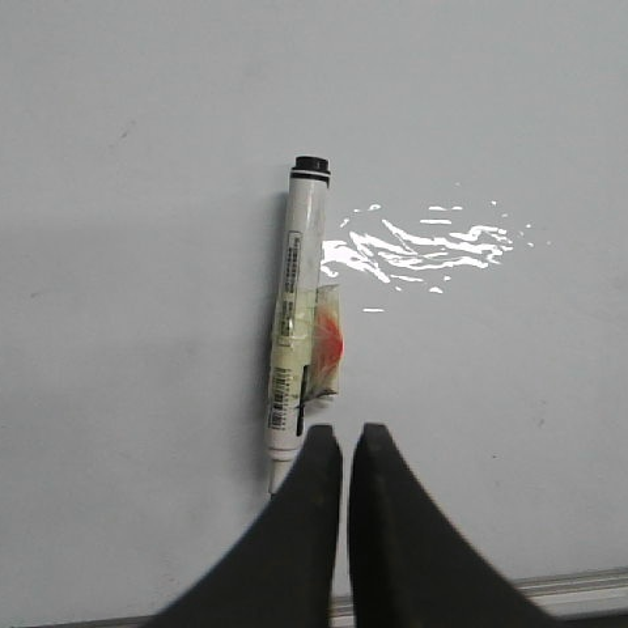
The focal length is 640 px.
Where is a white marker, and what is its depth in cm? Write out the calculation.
Position in the image: (292, 330)
Opposite edges: (274, 323), (313, 327)
Apparent span = √((313 − 274)² + (327 − 323)²) = 39 px
True span ≈ 1.5 cm
Distance = focal length × true span / apparent span = 640 × 1.5 / 39 = 24.6 cm
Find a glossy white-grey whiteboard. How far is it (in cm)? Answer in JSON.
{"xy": [563, 376], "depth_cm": 28.8}
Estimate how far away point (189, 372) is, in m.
0.263
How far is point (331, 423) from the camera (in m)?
0.274
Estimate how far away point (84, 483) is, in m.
0.259
